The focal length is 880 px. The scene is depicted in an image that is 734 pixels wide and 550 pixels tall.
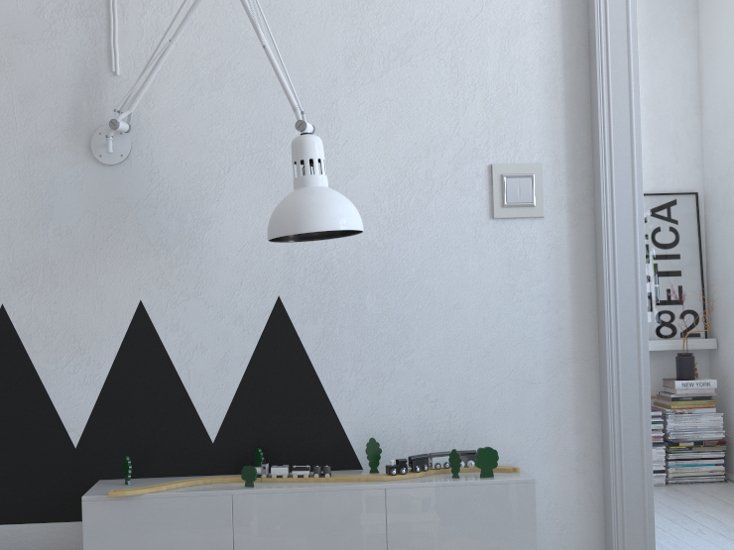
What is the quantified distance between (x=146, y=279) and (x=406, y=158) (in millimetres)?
672

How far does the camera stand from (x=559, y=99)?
213cm

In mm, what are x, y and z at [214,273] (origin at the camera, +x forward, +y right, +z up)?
(2035, -355, 5)

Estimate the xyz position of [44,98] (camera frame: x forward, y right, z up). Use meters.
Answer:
(2.01, -0.75, 0.41)

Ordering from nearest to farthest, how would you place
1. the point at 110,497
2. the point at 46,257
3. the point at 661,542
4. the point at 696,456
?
the point at 110,497 → the point at 46,257 → the point at 661,542 → the point at 696,456

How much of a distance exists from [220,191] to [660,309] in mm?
3588

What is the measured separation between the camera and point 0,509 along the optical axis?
1.97m

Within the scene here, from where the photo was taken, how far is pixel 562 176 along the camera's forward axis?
2.12 m

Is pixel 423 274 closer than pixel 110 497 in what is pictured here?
No

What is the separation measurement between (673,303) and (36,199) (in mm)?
3919

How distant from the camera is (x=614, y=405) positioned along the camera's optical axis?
6.77 feet

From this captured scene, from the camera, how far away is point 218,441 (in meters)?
2.02

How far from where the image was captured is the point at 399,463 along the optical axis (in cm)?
193

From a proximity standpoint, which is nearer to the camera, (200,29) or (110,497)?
(110,497)

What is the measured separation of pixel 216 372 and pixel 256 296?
20 centimetres

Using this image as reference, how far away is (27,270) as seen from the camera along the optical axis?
200 cm

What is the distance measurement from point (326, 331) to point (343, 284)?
0.12 metres

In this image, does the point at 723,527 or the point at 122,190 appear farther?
the point at 723,527

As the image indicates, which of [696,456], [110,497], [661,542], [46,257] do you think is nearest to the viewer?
[110,497]

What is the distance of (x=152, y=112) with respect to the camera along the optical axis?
2.03 meters

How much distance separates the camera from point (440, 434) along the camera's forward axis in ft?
6.80

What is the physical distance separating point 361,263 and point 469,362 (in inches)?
13.6

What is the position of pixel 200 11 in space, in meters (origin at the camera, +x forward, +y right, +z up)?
(2.05, -0.39, 0.62)
